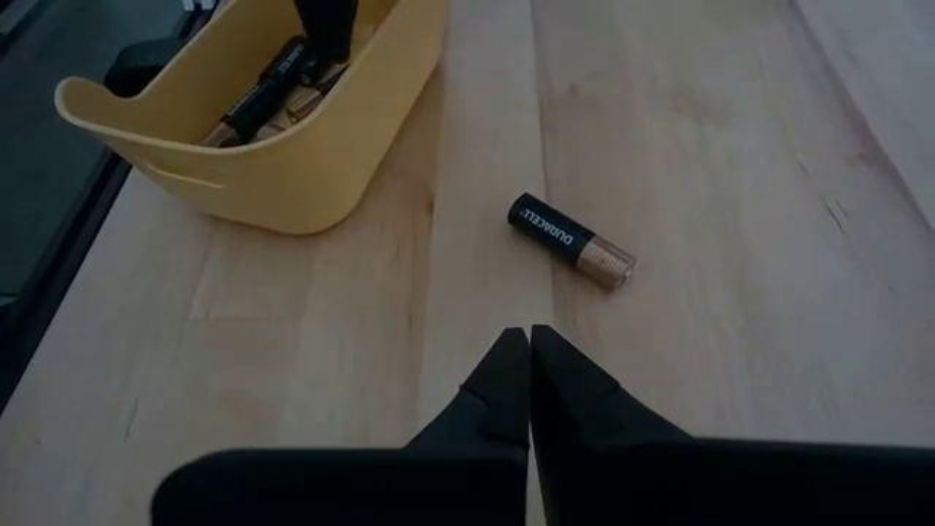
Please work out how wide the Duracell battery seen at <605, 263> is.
14 mm.
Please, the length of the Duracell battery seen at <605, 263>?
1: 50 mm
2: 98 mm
1: 50 mm
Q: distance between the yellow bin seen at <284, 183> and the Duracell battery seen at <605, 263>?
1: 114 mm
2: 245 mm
1: 114 mm
